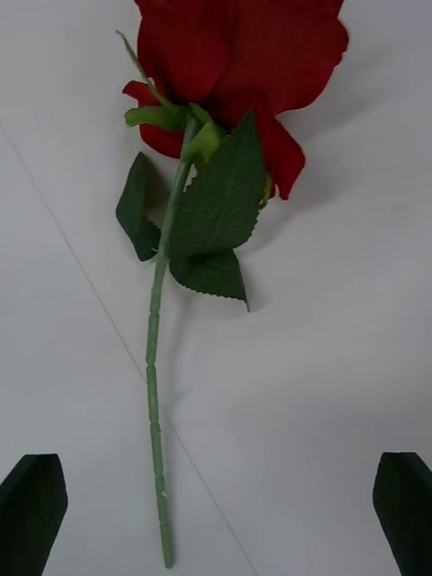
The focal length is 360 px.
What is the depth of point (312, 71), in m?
0.125
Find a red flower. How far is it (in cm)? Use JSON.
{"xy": [227, 60], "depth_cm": 11.5}
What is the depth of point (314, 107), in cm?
16.7
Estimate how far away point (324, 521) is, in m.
0.191
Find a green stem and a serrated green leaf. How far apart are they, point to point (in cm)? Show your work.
Green stem: pixel (193, 127), depth ≈ 14.0 cm
Serrated green leaf: pixel (130, 214), depth ≈ 17.5 cm
Gap in the image plane ≈ 4.3 cm
Depth gap = 17.5 - 14.0 = 3.5 cm
Distance = √(gap in the image plane² + depth gap²) = √(4.3² + 3.5²) = 5.5 cm
